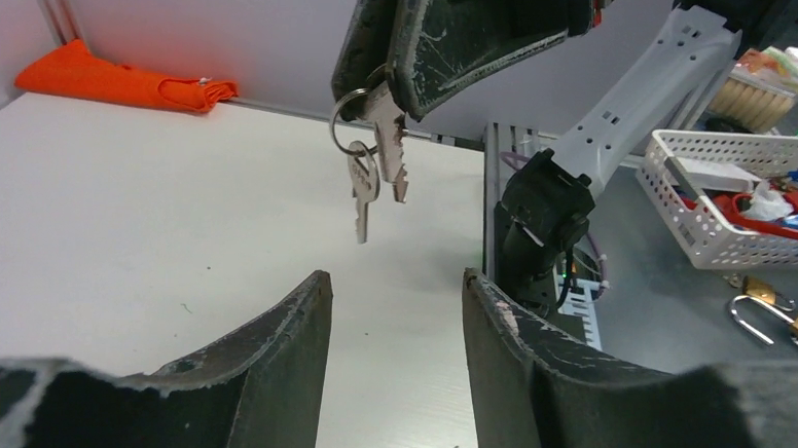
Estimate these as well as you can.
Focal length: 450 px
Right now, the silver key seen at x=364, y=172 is 1.5 inches from the gripper tips.
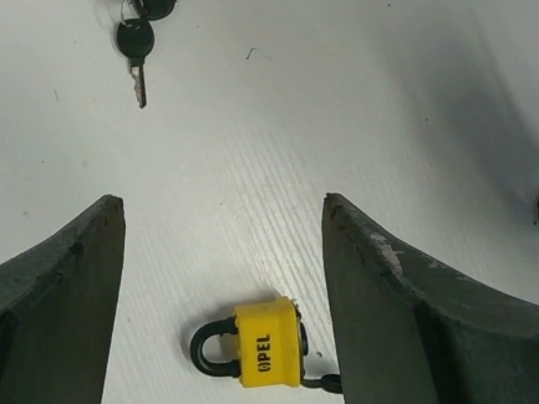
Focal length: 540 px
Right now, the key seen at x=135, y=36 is 7.9 inches from the gripper tips.
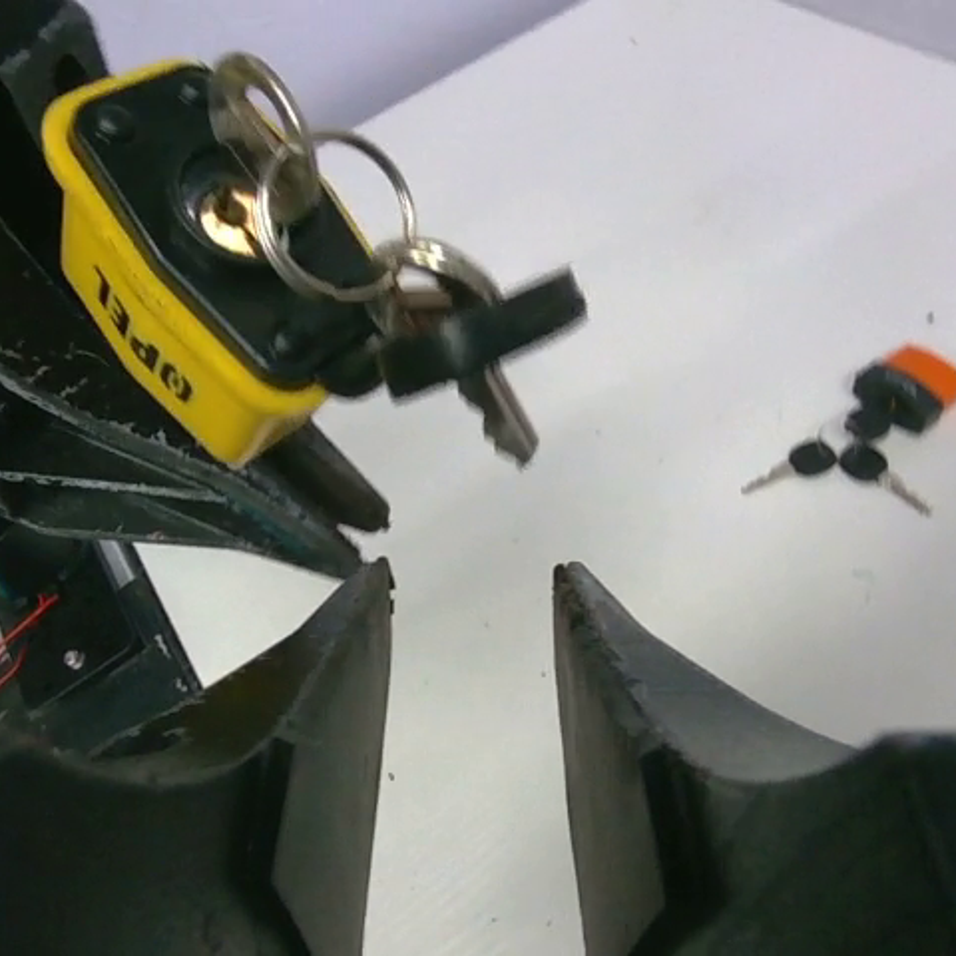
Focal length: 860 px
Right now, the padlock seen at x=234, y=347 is 2.4 inches from the gripper tips.
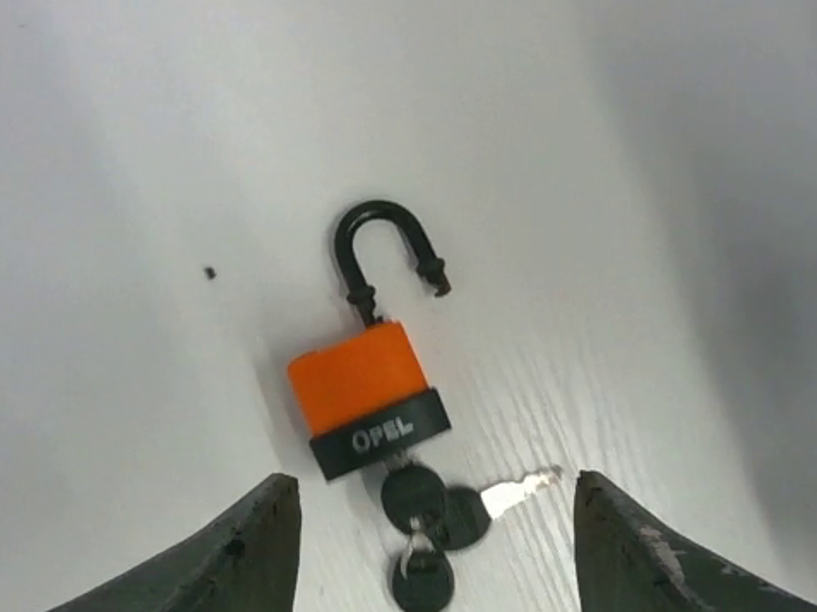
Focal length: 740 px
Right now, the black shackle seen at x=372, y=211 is 5.4 inches from the gripper tips.
